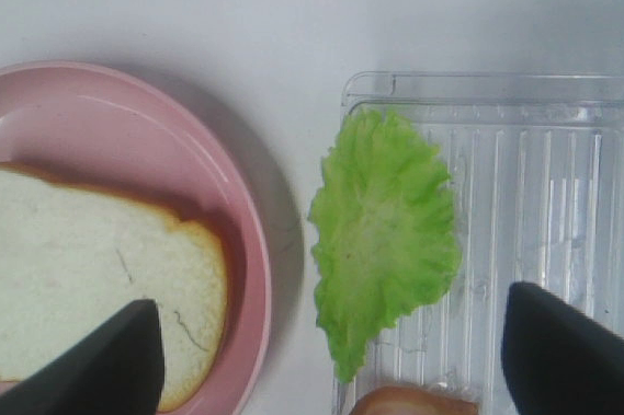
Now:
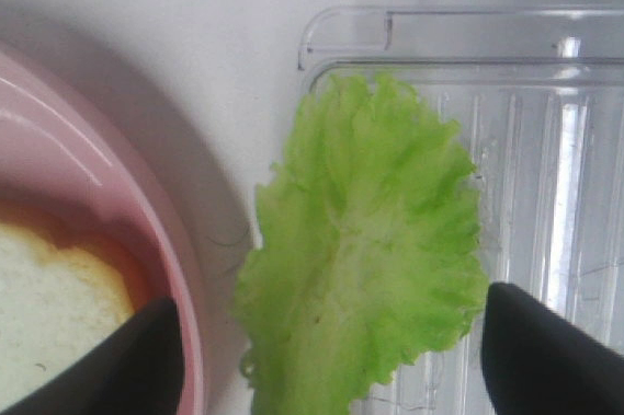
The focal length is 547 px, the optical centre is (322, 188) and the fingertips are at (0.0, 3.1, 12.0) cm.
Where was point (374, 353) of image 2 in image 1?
[383, 304]
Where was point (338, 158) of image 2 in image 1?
[363, 160]
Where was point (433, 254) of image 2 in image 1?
[423, 234]
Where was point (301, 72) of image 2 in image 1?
[343, 107]
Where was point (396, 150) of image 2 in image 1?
[399, 161]
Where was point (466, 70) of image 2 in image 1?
[444, 111]
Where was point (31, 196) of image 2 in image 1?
[159, 192]
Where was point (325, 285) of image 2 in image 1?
[351, 247]
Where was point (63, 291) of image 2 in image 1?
[181, 251]
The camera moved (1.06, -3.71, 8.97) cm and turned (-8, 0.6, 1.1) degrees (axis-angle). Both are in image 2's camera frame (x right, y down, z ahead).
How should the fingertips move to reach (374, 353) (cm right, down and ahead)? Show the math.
Match in image 1: (383, 304)
Lens distortion: small
With the camera's turn undone = (383, 304) rotated by (8, -0.6, -1.1) degrees = (378, 225)
Shift in y = 225 − 353 = -128 px
Pixels from centre = 225 − 188 = 37 px
Depth = (focal length × move down − pixels from centre × move ahead) ÷ shift = (547 × (-3.71) − 37 × 8.97) ÷ (-128) = (-2029.37 − 331.89) ÷ (-128) = -2361.26 ÷ (-128) = 18.4 cm
Right of the camera = (x − centre x) × depth ÷ focal length = (374 − 322) × 18.4 ÷ 547 = 1.7 cm
Down from the camera = (y − centre y) × depth ÷ focal length = (353 − 188) × 18.4 ÷ 547 = 5.6 cm
From the fingertips = (right, down, depth) − fingertips = (1.7, 5.6, 18.4) − (0.0, 3.1, 12.0) = (1.7, 2.5, 6.4) cm
Would closing now pinch that exact spot? no
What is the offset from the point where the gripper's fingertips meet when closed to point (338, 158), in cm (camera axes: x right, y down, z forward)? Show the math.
Match in image 1: (363, 160)
Lens distortion: small
With the camera's turn undone = (363, 160) rotated by (8, -0.6, -1.1) degrees = (357, 82)
Shift in y = 82 − 158 = -76 px
Pixels from centre = 82 − 188 = -106 px
Depth = (focal length × move down − pixels from centre × move ahead) ÷ shift = (547 × (-3.71) − (-106) × 8.97) ÷ (-76) = (-2029.37 − (-950.82)) ÷ (-76) = -1078.55 ÷ (-76) = 14.2 cm
Right of the camera = (x − centre x) × depth ÷ focal length = (338 − 322) × 14.2 ÷ 547 = 0.4 cm
Down from the camera = (y − centre y) × depth ÷ focal length = (158 − 188) × 14.2 ÷ 547 = -0.8 cm
From the fingertips = (right, down, depth) − fingertips = (0.4, -0.8, 14.2) − (0.0, 3.1, 12.0) = (0.4, -3.9, 2.2) cm
Would closing now pinch that exact spot? no
